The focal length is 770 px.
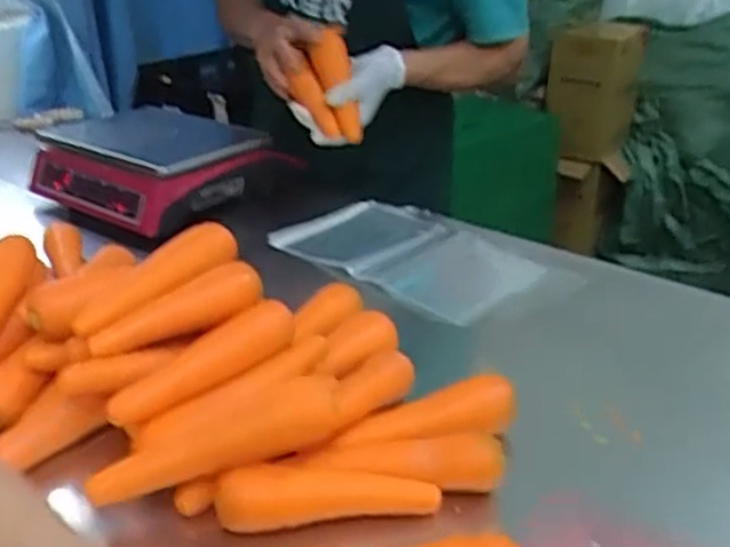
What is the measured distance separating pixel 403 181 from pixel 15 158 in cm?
71.6

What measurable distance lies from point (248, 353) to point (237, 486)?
14.1 centimetres

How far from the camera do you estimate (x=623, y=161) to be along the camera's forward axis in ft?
8.798

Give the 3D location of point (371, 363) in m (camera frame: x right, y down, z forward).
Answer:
(0.006, 0.085, 0.729)

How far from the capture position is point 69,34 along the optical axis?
178.3 centimetres

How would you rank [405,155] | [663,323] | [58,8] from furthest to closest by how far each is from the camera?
[58,8], [405,155], [663,323]

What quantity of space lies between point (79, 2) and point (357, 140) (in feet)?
3.435

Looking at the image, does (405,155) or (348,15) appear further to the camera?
(405,155)

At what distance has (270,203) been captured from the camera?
120.5cm

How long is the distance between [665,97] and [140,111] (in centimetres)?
174.0

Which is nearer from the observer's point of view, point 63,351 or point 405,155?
point 63,351

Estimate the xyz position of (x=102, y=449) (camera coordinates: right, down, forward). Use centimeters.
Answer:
(-23.1, 15.4, 67.9)

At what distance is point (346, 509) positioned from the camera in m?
0.599

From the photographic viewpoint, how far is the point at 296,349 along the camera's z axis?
0.724m

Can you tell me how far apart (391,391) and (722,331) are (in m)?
0.386

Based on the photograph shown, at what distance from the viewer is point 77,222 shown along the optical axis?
1.138m

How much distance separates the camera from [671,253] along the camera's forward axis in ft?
8.962

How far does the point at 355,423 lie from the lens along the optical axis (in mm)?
657

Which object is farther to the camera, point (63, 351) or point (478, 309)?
point (478, 309)

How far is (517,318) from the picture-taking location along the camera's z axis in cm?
90.3

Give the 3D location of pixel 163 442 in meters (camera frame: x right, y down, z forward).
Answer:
(-0.155, 0.130, 0.594)

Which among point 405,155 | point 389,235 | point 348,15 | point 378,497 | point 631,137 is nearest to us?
point 378,497

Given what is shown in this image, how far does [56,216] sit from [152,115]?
10.96 inches
